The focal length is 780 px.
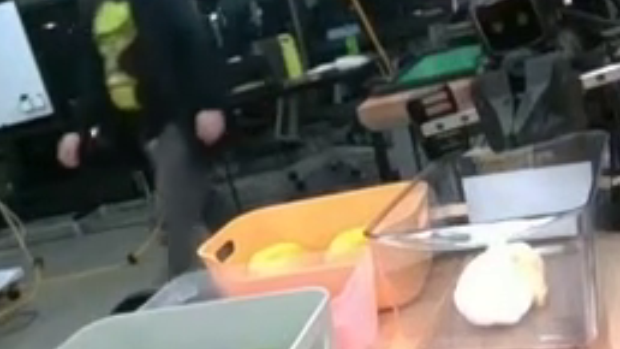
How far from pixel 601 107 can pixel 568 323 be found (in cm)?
22.9

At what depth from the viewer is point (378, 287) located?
26.00 inches

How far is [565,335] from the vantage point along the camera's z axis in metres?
0.531

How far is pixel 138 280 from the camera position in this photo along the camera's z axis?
13.448 feet

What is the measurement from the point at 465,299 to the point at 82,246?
4720 millimetres

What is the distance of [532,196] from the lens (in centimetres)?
70.2

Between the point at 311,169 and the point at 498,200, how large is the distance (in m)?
3.709

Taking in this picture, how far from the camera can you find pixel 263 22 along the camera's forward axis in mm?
4376

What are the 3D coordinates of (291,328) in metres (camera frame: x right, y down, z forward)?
(-0.012, 0.108, 0.536)

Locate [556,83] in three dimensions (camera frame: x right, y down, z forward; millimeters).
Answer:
(171, -62, 550)

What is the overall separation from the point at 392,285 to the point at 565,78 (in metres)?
0.210

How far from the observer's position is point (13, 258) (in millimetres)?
4919

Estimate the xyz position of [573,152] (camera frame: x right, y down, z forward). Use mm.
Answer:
(237, -18, 707)

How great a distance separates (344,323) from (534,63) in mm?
225

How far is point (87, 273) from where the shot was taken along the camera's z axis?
452.6 cm

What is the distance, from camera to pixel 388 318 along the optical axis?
645 mm

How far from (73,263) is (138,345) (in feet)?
14.506

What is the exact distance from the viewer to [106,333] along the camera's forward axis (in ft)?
1.834
